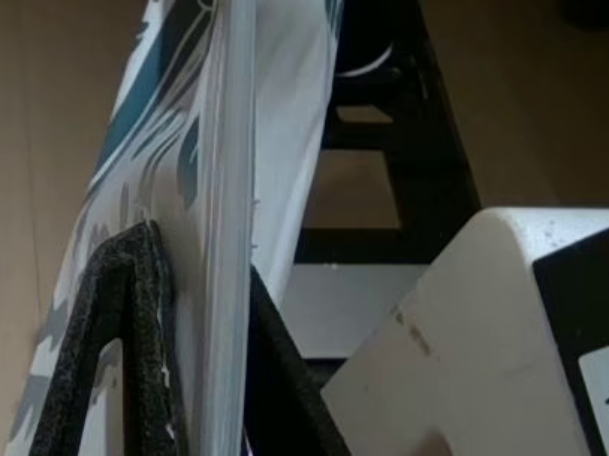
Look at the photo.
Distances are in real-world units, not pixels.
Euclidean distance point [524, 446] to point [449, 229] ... 0.305 m.
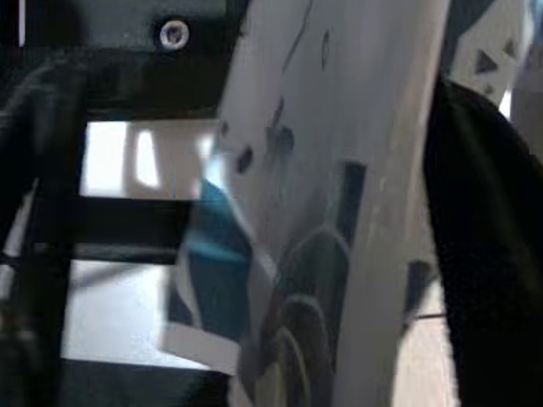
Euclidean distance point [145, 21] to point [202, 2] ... 0.013 m.
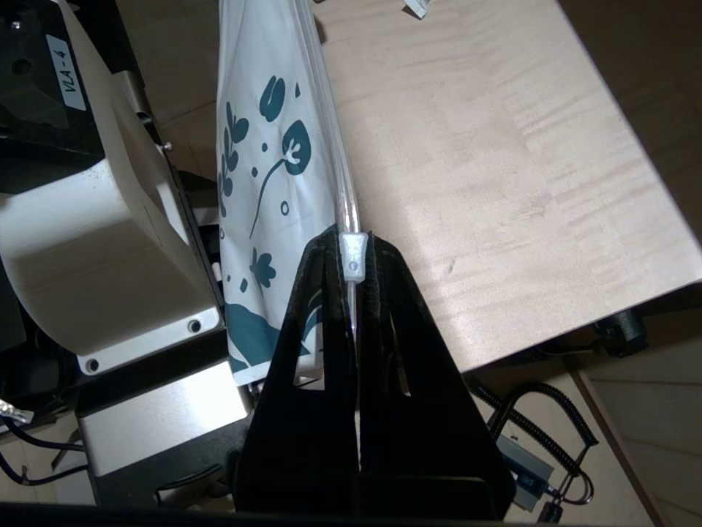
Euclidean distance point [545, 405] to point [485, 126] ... 0.889 m.
